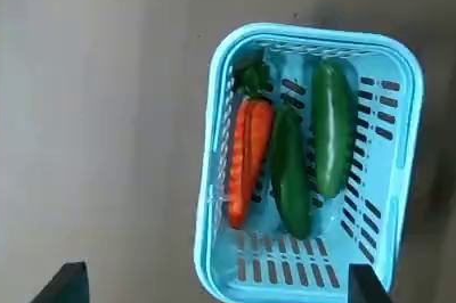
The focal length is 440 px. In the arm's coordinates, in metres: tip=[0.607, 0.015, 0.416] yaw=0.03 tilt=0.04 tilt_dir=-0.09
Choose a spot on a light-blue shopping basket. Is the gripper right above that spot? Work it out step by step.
Light-blue shopping basket: pixel (216, 168)
Where the gripper would land: (228, 123)
Gap right in the picture ≈ -0.011 m
Gap up in the picture ≈ -0.030 m
Picture right, in the arm's axes = (cos(yaw), sin(yaw)) = (cos(0.03), sin(0.03)) = (1.000, 0.030)
Picture up, in the arm's axes = (-sin(yaw), cos(yaw)) = (-0.030, 1.000)
Move = gap right × picture right + gap up × picture up = -0.011 × (1.000, 0.030) + (-0.030) × (-0.030, 1.000) = (-0.010, -0.030) m
New position = tip + move = (0.607, 0.015) + (-0.010, -0.030) = (0.597, -0.015) m
Distance to move = √((-0.010)² + (-0.030)²) = 0.032 m
Lined up (within 0.02 m)? 0.032 ≥ 0.02, so no
